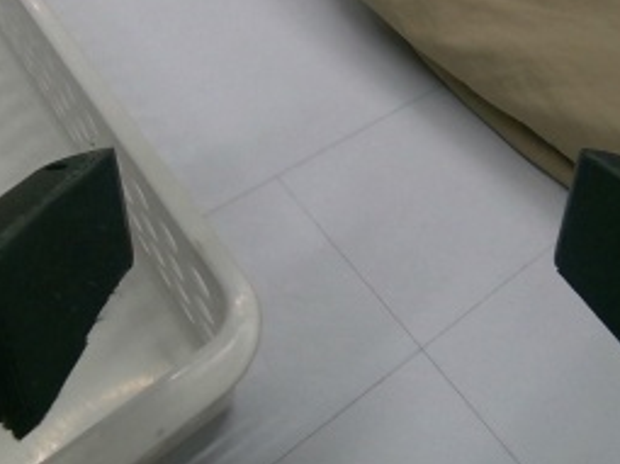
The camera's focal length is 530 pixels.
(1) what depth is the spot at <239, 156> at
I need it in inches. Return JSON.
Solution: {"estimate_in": 8.9}
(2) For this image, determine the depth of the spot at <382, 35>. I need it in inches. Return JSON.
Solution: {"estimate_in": 10.8}
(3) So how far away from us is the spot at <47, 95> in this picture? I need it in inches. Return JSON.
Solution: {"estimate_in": 8.5}
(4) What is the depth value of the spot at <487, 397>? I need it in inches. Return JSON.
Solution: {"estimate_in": 7.1}
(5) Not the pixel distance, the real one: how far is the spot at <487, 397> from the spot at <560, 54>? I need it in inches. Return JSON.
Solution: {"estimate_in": 5.6}
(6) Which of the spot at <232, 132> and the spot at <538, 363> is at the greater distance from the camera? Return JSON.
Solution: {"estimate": "spot at <232, 132>"}
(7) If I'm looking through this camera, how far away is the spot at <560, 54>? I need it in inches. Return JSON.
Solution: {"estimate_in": 8.5}
